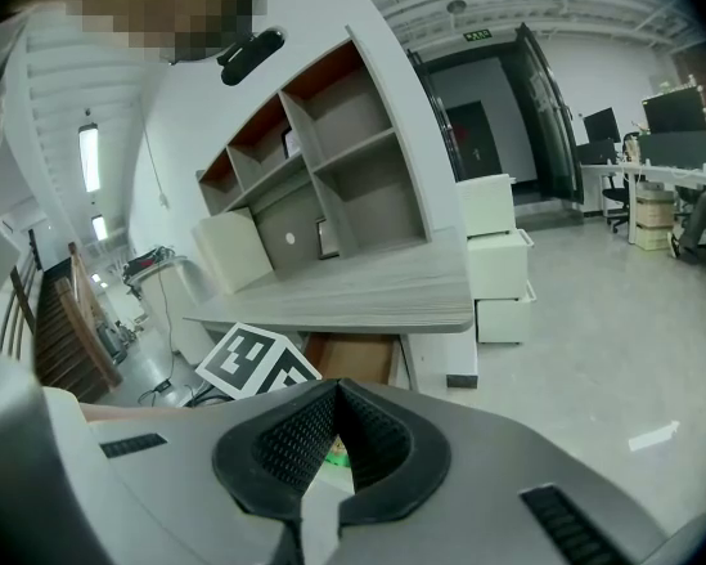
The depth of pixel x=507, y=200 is 71.2 cm.
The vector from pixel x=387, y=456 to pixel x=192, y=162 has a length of 145.0 cm.
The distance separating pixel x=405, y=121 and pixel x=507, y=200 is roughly 61.9 cm.
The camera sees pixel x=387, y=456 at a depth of 6.3 cm.
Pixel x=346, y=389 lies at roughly 9.2 cm from the camera.
